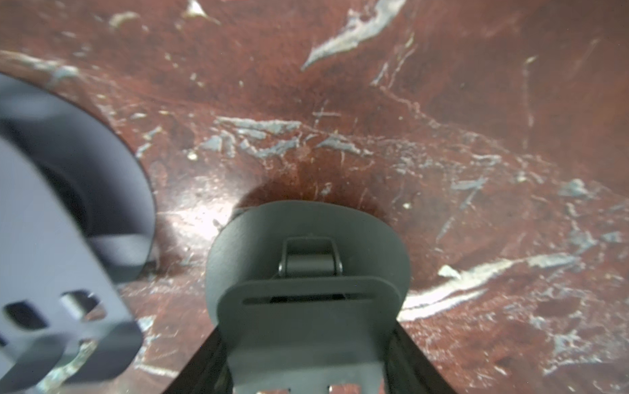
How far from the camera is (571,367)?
0.441 feet

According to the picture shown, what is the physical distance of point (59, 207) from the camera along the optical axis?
0.220ft

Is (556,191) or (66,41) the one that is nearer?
(66,41)

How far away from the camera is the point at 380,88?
75 mm

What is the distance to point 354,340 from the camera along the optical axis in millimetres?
78

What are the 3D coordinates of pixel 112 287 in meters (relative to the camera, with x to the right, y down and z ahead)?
(-0.072, 0.030, 0.079)

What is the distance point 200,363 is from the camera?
0.224ft

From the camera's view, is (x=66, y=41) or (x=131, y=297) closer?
(x=66, y=41)

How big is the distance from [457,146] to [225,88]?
0.273 ft

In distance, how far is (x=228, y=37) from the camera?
0.223 ft

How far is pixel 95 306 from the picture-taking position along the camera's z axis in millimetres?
87

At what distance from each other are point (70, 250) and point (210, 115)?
0.063 m

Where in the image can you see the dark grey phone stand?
(307, 275)

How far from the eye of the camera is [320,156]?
0.083 m

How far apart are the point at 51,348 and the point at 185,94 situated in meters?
0.112

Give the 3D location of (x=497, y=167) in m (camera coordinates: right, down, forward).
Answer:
(0.068, -0.010, 0.087)

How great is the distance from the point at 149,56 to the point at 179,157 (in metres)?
0.030
